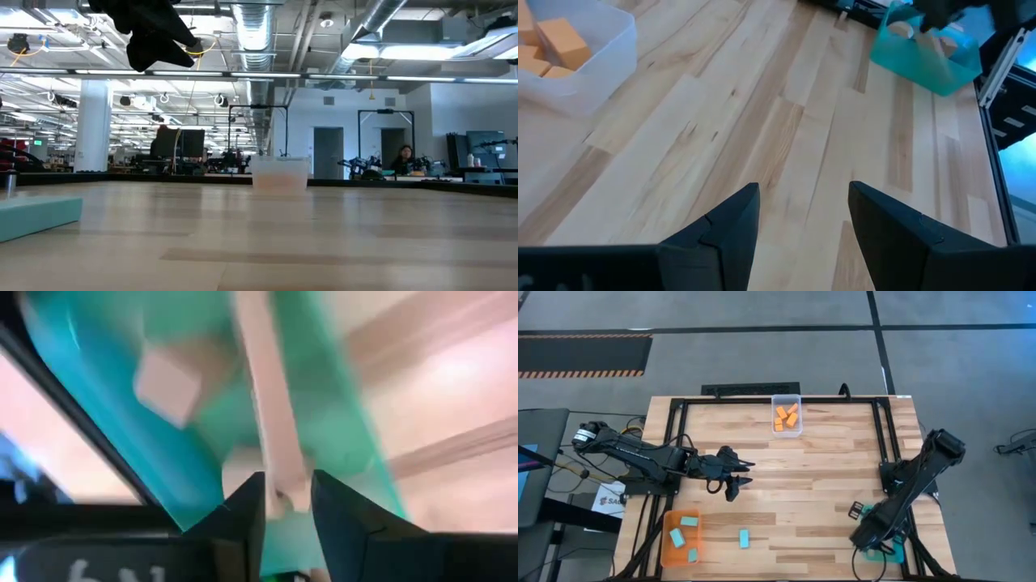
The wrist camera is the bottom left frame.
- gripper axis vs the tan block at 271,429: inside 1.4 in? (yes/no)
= Yes.
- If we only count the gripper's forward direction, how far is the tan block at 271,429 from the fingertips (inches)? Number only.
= 0.4
